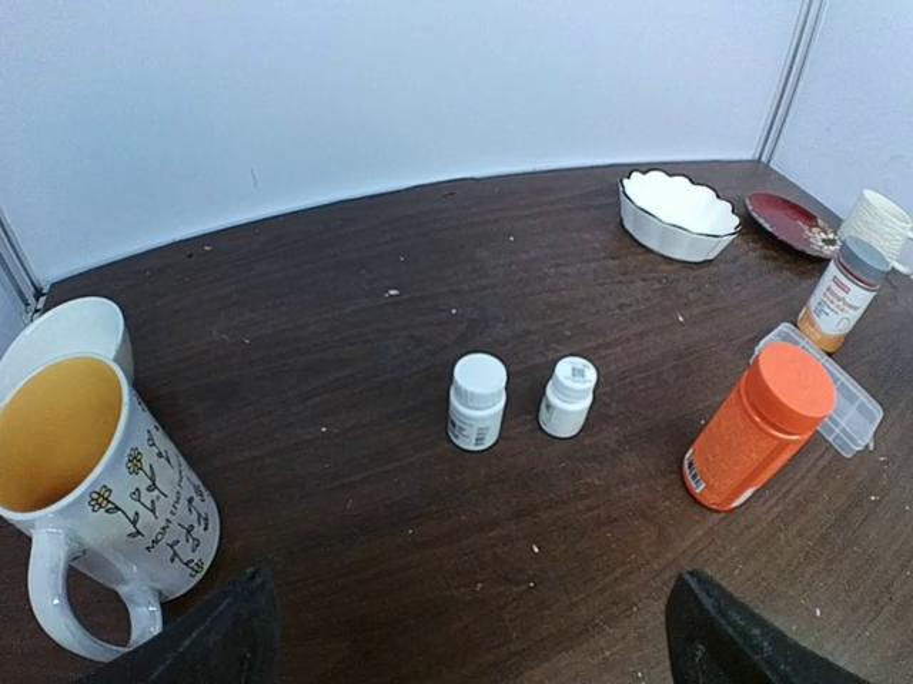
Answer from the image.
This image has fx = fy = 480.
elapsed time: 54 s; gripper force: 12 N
By how much should the gripper move forward to bring its tips level with the flower-patterned mug at pixel (100,486), in cm? About 4.4 centimeters, forward only.
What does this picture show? A dark wooden tabletop holds mugs, bottles and dishes, with the dark tips of a gripper visible at the bottom edge.
Determine the left-right offset of the flower-patterned mug at pixel (100,486) from the fingertips. Use cm. It's 14.2 centimeters to the left.
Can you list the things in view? There are mugs, two small white bottles, an orange bottle, a bottle with a grey cap, a clear plastic case, a white scalloped dish and a red plate.
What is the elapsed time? 54 s
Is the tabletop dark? Yes, it is dark brown.
